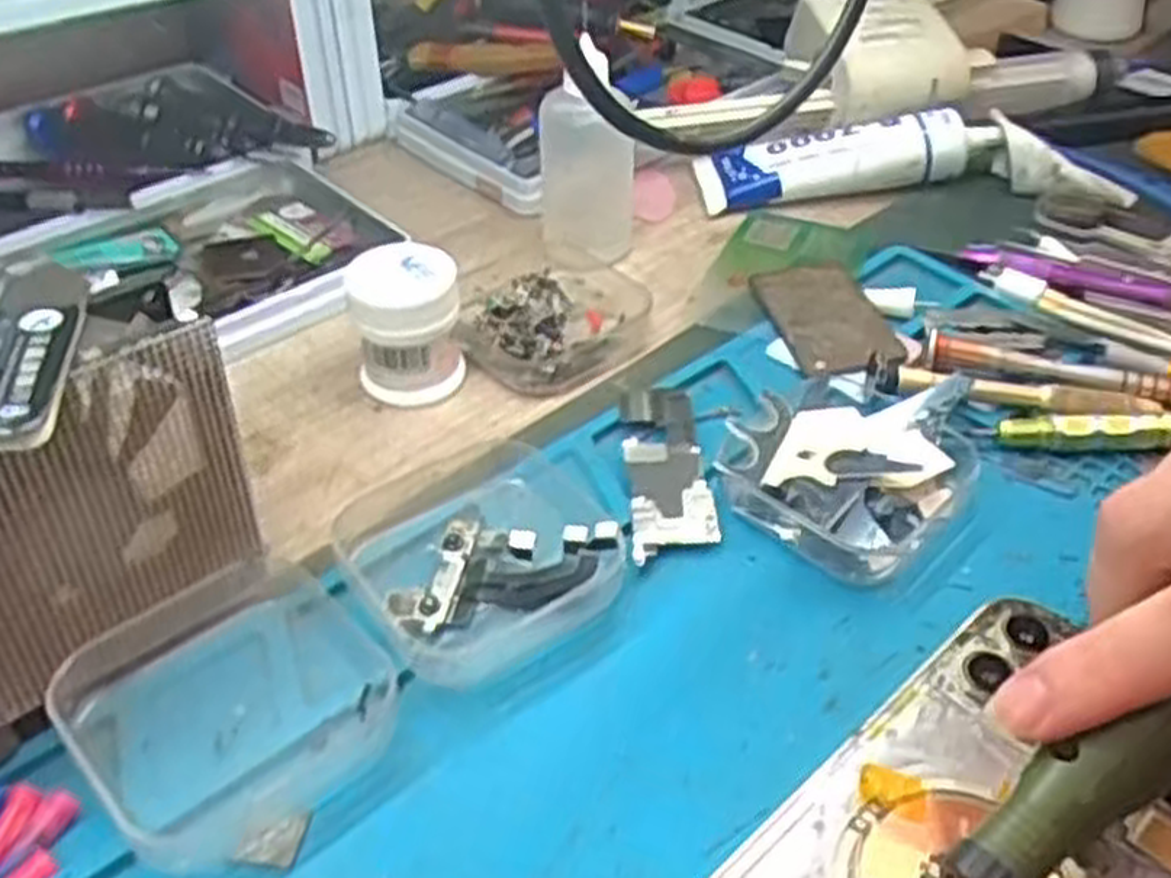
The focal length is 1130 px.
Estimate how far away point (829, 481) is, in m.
0.320
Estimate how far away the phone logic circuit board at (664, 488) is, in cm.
33.5
